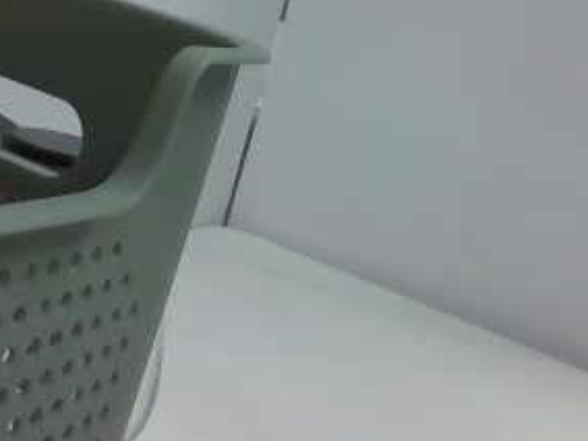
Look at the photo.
Q1. Find the depth of the spot at pixel x=292, y=67. In inches, please.
A1. Depth: 37.4 inches.

Q2. what depth is the spot at pixel x=502, y=425 at
In inches, please.
A2. Close to 28.4 inches.

Q3. Which object lies further away from the lens, the spot at pixel x=528, y=408 or the spot at pixel x=261, y=195?
A3. Looks like the spot at pixel x=261, y=195.

